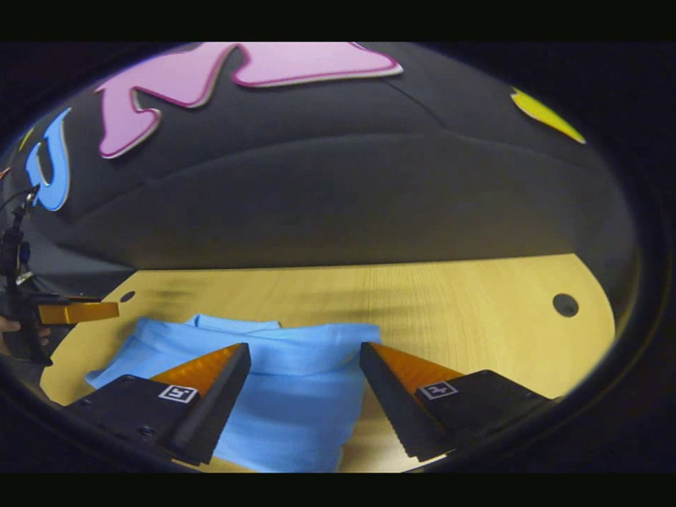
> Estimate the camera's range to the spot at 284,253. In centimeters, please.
36.3
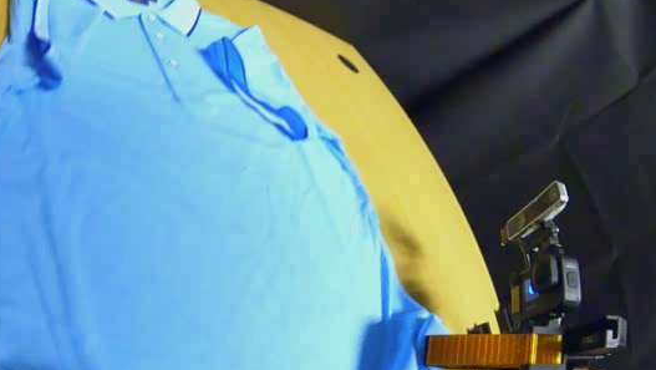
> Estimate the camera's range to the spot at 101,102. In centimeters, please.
25.0
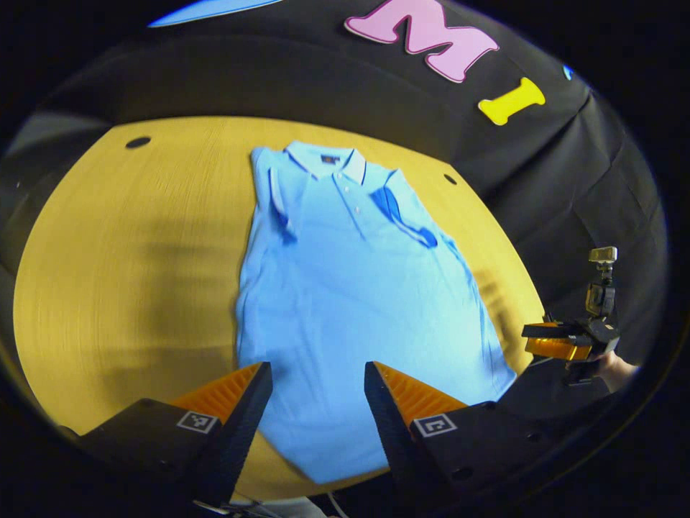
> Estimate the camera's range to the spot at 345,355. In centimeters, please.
20.6
